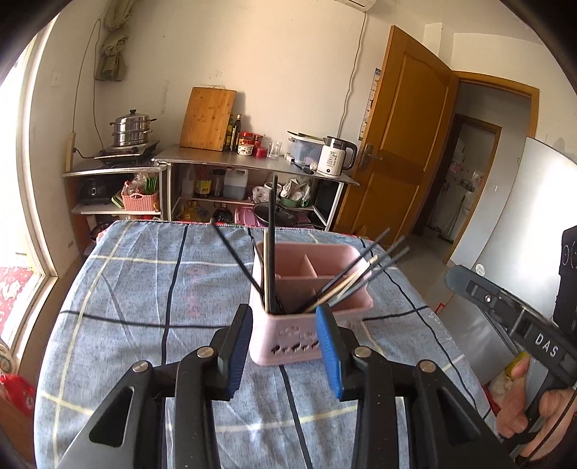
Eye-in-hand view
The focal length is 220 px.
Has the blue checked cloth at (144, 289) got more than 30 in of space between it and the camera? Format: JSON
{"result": false}
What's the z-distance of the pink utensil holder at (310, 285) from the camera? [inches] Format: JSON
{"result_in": 10.7}
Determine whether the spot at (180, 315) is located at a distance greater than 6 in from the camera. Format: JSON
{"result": true}
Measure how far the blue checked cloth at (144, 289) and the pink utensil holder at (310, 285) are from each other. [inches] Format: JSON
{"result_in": 11.1}
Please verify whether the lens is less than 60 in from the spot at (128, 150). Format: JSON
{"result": true}
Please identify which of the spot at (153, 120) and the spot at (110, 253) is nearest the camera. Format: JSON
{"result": "spot at (110, 253)"}
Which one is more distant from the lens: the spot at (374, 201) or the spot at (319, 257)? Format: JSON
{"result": "spot at (374, 201)"}
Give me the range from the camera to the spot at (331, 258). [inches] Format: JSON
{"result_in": 12.5}
